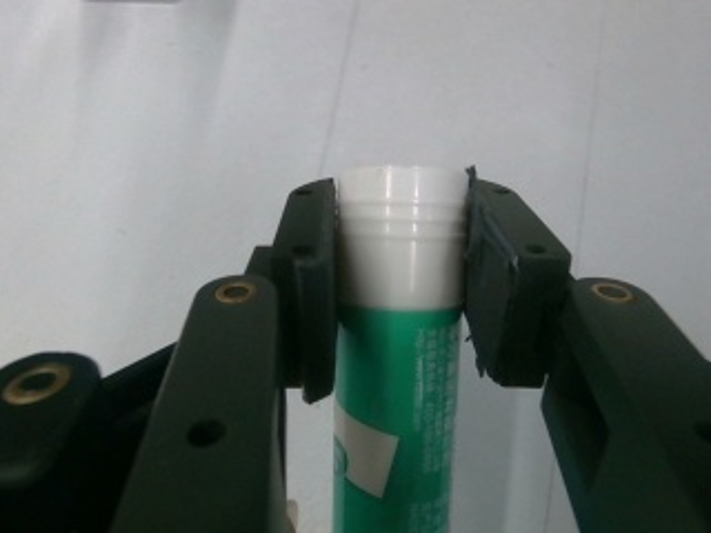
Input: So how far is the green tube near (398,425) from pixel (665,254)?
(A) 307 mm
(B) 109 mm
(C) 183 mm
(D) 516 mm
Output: B
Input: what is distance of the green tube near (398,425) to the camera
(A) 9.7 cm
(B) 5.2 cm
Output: A
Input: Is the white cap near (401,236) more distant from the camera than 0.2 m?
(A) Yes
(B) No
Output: B
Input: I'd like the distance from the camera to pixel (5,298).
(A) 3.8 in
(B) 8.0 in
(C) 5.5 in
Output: B
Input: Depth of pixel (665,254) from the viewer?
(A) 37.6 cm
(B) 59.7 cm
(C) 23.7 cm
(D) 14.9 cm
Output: D
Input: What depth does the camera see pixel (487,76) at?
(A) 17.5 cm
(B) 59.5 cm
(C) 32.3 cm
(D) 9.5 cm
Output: A
